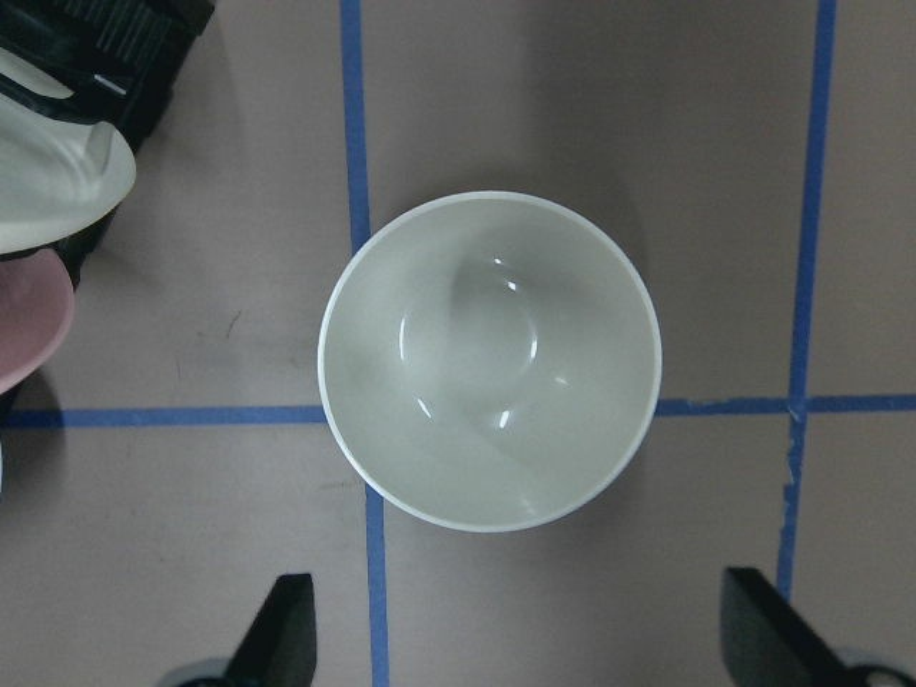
Cam view up-or-down from the tool axis for the bowl at pixel (491, 342) = up
axial distance tip to the bowl at pixel (491, 342) = 207 mm
